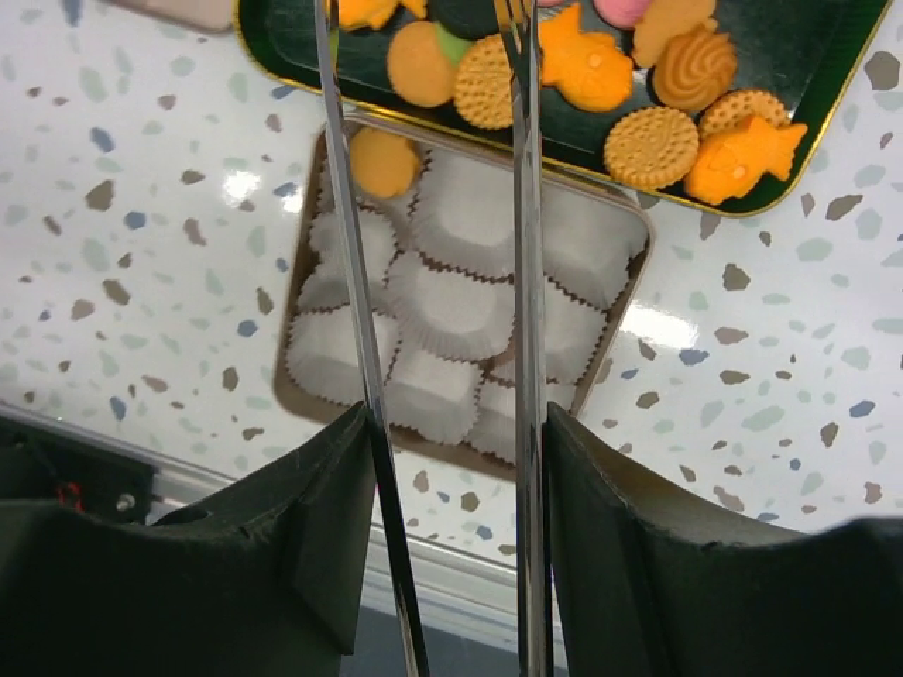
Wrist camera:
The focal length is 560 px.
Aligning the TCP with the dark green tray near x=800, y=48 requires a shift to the right.
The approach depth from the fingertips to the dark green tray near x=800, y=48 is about 22.3 cm.
